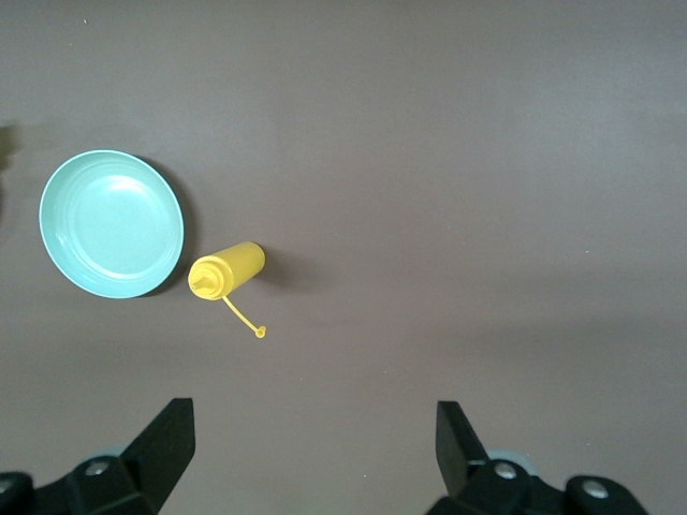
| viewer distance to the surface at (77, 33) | 0.54 m |
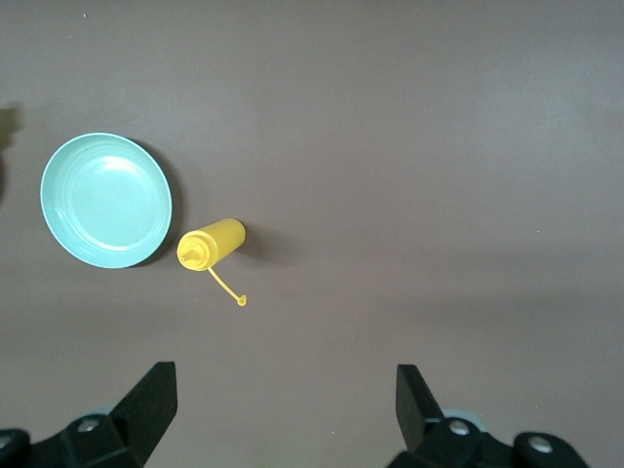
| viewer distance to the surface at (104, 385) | 0.63 m |
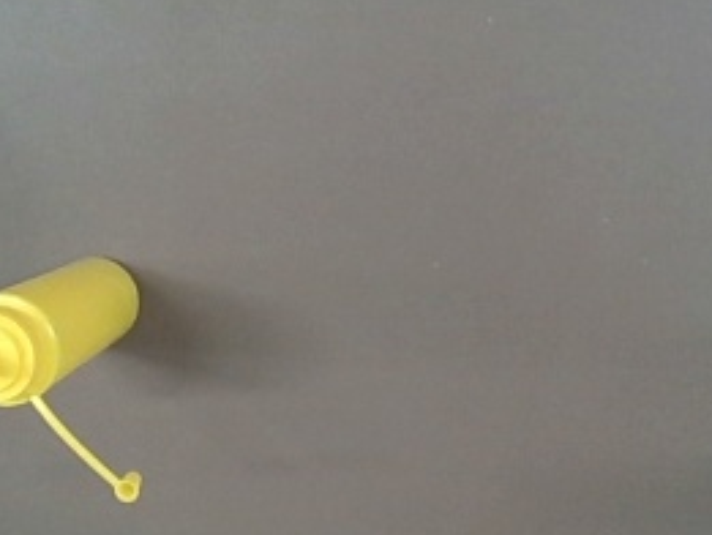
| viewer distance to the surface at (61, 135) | 0.56 m |
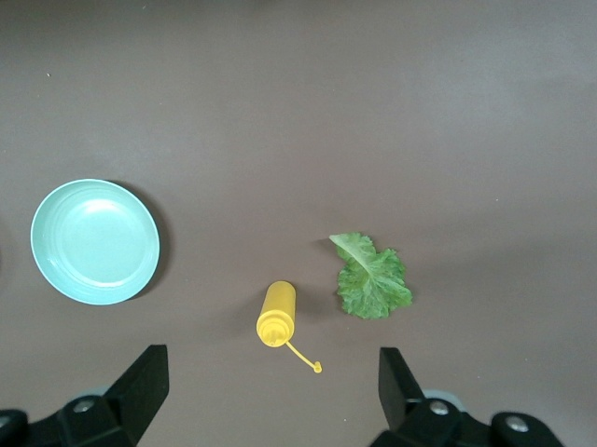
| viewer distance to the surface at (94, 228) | 0.57 m |
